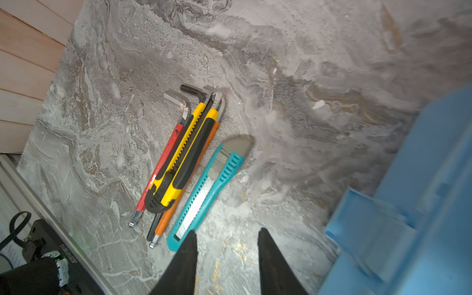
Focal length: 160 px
**Question:** Starting a slow downward pan at the top of the picture, which would a viewer see before the other: the dark hex key near (194,91) or the yellow-and-black knife near (184,158)?
**Answer:** the dark hex key

**Question:** On which side of the yellow-and-black knife near (184,158), right or left as the camera sees it, should a brace go so it doesn't tip when the gripper pushes it sideways?
**Answer:** left

**Question:** If the camera were rotated 180 degrees about its viewing axis, would the yellow-and-black knife near (184,158) appear to the left of the gripper?
**Answer:** no

